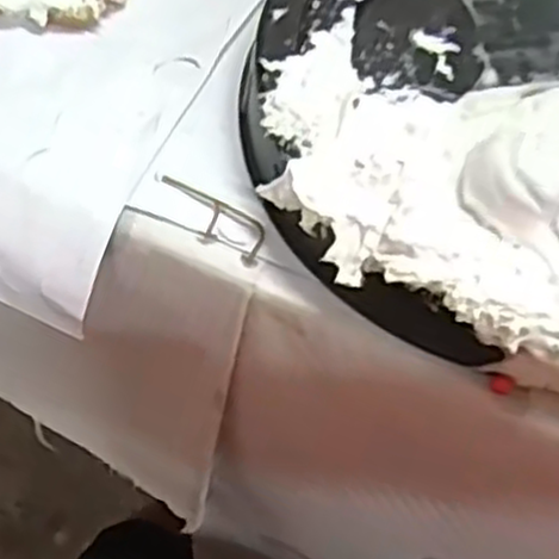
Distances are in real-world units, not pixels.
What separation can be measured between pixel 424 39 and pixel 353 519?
274 mm

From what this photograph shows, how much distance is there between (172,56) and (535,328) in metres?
0.23

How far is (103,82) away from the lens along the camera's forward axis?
17.78 inches

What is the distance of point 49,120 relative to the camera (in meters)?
0.43

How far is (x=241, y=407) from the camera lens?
49.0cm

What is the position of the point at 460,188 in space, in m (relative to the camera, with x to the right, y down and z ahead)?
(0.072, -0.035, 0.384)

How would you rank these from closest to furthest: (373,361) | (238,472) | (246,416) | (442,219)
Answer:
(442,219) < (373,361) < (246,416) < (238,472)

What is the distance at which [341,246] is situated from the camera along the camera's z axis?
372mm

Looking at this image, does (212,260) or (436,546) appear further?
(436,546)

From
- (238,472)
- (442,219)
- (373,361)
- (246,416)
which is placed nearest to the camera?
(442,219)

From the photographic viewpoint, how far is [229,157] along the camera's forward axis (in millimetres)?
433

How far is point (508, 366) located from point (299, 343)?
0.302 feet

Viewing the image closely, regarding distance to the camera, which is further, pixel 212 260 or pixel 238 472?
pixel 238 472

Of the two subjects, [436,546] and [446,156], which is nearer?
[446,156]

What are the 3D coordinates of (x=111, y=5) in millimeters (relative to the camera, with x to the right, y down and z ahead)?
(-92, -147, 482)

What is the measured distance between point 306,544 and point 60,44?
361mm

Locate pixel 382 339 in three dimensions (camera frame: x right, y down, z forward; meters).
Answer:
(0.045, 0.028, 0.401)

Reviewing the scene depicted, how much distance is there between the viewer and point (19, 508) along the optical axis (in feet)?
3.30

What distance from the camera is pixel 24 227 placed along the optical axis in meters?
0.42

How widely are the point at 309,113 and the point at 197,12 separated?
124 millimetres

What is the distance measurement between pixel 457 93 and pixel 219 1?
139 mm

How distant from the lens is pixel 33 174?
0.42 m

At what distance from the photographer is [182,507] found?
60.3cm
